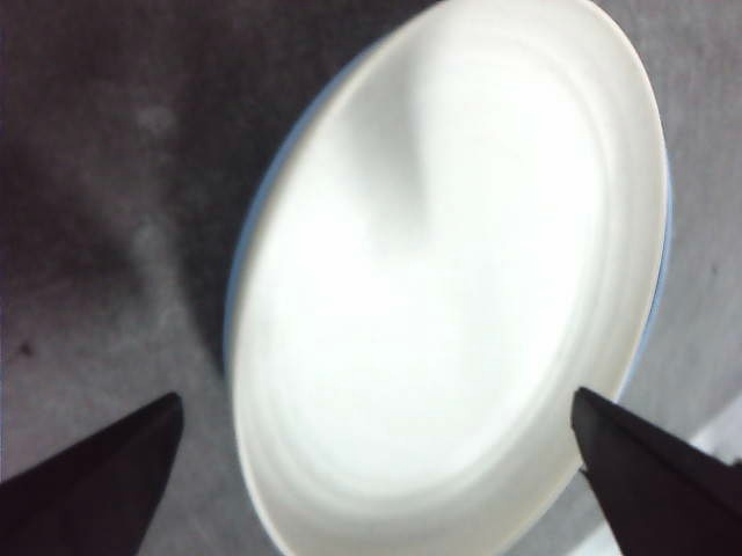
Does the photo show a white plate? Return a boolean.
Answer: True
